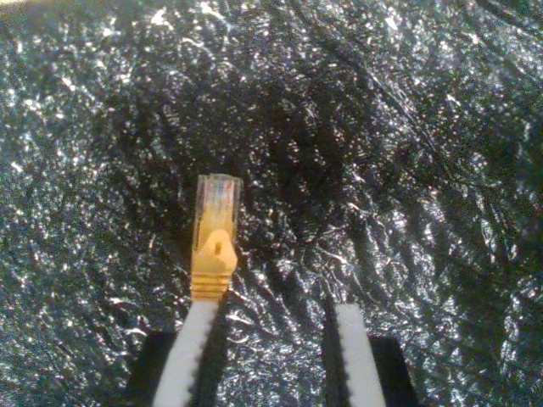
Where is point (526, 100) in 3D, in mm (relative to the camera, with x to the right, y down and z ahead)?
(76, -31, 158)

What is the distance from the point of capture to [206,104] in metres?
0.146

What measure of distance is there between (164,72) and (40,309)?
3.22 inches

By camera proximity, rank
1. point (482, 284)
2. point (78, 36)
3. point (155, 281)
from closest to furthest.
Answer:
point (78, 36)
point (155, 281)
point (482, 284)

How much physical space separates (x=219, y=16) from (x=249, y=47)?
0.011 metres

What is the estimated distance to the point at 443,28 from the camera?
0.147 meters

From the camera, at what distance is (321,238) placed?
0.165 meters

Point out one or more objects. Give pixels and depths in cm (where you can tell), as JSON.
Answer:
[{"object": "cable", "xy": [214, 246]}, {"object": "small clear plug", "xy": [219, 201]}, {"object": "black textured mat", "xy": [407, 170], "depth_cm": 16.0}]

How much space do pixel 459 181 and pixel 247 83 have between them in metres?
0.074

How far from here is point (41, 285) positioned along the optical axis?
15.6 centimetres

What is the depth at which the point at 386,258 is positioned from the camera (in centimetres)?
17.1

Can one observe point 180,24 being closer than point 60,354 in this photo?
Yes

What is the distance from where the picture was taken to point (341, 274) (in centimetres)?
17.1

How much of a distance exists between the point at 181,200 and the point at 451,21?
0.305 feet

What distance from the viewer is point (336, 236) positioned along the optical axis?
6.52 inches

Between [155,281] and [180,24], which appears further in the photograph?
[155,281]

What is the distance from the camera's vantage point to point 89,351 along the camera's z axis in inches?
6.56

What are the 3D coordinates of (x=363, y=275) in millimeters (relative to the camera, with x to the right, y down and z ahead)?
(29, 25, 173)
